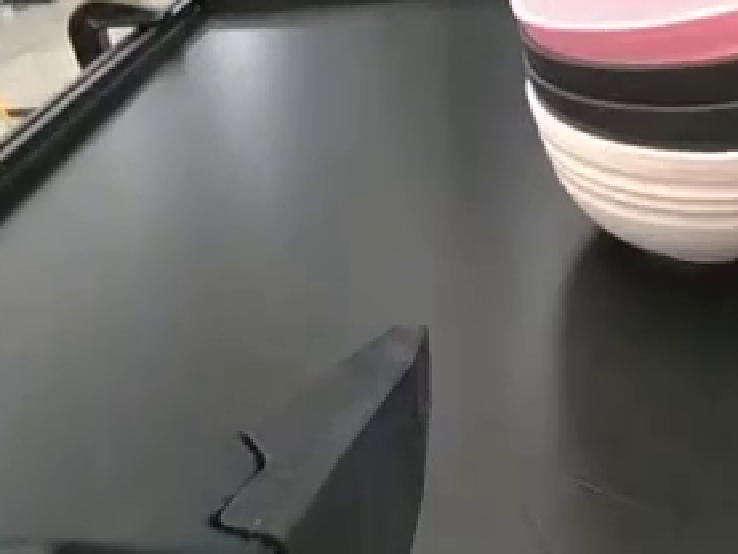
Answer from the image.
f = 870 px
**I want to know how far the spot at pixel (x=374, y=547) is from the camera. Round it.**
Measured from the camera, the spot at pixel (x=374, y=547) is 0.08 metres away.

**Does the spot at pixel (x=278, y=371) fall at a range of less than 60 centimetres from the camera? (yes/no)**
yes

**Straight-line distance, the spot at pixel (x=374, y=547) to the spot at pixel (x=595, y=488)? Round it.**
The 3D distance between the spot at pixel (x=374, y=547) and the spot at pixel (x=595, y=488) comes to 0.21 metres.

